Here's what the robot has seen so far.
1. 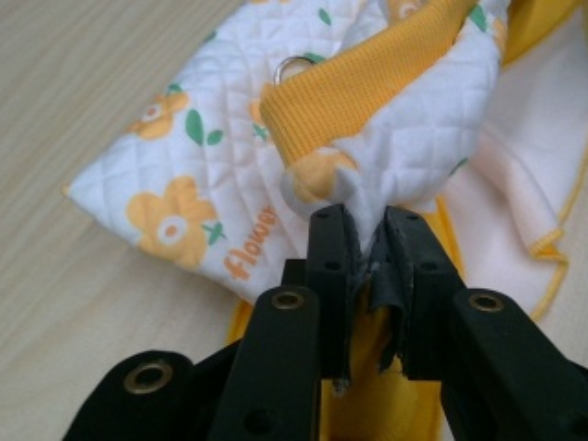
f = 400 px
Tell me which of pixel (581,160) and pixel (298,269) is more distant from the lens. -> My answer is pixel (581,160).
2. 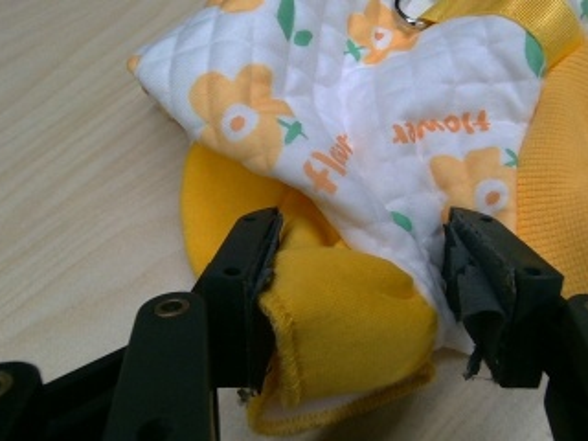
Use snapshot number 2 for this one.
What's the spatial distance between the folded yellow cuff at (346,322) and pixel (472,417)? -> It's about 5.1 centimeters.
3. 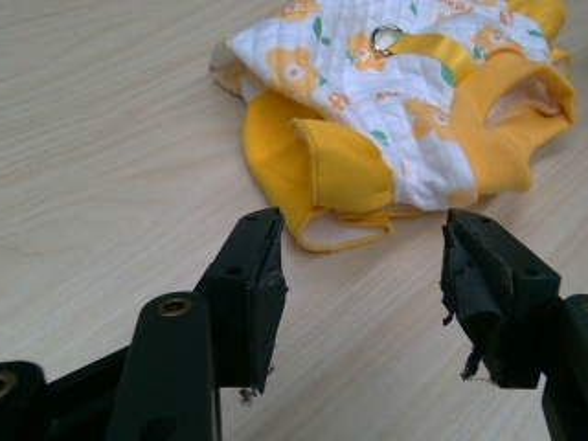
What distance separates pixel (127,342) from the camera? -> 14.7 centimeters.
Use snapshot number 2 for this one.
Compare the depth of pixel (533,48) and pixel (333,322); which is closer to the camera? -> The nearer one is pixel (333,322).
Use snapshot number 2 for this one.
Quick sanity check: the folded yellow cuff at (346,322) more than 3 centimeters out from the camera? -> yes
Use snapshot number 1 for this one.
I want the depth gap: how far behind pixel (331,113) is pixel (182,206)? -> 2.5 centimeters.
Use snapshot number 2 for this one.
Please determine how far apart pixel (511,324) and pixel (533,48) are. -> Around 7.3 centimeters, point to point.
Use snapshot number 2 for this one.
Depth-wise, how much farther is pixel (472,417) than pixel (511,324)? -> About 2.8 centimeters.
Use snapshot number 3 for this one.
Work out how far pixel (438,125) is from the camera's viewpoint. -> I'd estimate 16.7 centimeters.
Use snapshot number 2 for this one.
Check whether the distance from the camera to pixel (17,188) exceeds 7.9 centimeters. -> yes
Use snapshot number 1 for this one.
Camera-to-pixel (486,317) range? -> Roughly 6.2 centimeters from the viewpoint.
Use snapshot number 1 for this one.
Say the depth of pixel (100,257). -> Depth: 16.5 centimeters.
